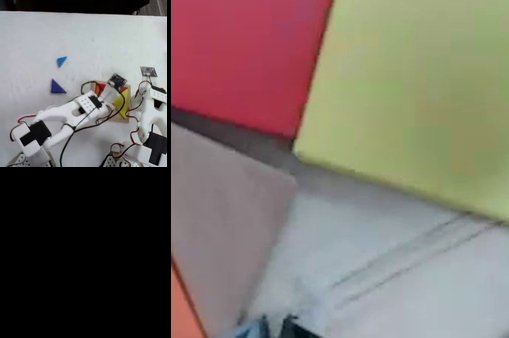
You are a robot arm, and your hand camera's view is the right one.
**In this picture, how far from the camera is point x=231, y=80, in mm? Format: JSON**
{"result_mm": 112}

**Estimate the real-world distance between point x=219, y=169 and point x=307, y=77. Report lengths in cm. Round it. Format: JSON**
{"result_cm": 2}

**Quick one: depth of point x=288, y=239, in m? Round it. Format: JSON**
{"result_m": 0.12}

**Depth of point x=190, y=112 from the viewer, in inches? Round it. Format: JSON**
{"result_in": 4}

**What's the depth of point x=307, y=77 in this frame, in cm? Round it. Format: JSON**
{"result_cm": 11}

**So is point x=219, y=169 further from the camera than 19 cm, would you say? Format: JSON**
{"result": false}

